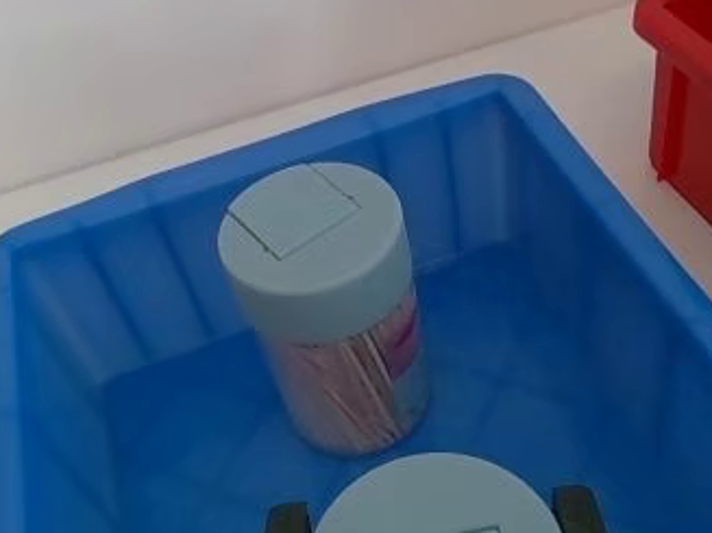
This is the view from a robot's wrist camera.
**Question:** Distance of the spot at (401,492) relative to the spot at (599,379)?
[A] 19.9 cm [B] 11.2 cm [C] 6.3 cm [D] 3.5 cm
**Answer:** B

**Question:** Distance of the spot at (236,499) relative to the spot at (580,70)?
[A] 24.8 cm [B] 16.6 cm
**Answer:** A

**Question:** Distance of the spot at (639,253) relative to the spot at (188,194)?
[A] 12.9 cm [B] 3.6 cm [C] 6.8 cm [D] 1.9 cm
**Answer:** A

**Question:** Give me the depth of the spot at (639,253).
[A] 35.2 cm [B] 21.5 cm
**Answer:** B

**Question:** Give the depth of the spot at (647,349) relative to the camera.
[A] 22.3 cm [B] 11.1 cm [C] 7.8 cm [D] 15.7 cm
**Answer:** A

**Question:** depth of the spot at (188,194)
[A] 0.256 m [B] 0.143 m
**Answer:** A

